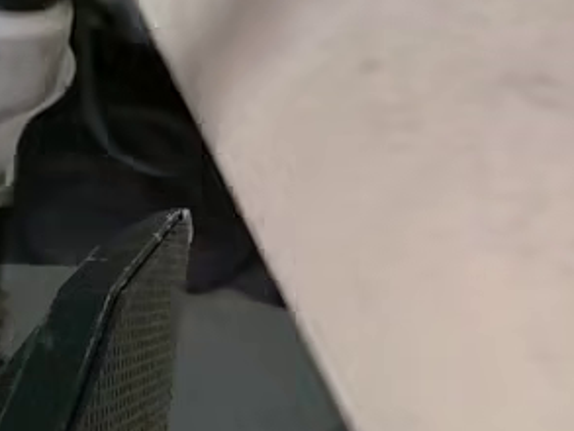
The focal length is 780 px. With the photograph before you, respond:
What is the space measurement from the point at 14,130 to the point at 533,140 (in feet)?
0.700

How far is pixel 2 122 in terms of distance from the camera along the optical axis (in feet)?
1.024

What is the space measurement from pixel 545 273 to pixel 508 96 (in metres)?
0.051

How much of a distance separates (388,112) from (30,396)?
0.192 m

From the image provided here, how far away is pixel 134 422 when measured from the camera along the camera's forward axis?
0.273ft

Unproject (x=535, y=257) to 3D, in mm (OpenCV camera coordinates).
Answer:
(64, 11, 196)

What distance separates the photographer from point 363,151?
0.257 m

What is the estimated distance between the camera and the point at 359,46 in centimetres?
26.3

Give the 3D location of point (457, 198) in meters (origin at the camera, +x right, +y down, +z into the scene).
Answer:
(0.049, -0.005, 0.220)

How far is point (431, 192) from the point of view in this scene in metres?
0.229

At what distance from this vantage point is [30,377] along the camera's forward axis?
7.4cm

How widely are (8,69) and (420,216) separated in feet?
0.526

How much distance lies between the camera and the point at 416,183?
23.5cm

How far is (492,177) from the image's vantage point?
0.211m

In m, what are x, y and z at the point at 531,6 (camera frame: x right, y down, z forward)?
(0.068, -0.058, 0.205)

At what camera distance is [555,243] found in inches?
7.54

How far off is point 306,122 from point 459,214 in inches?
3.28
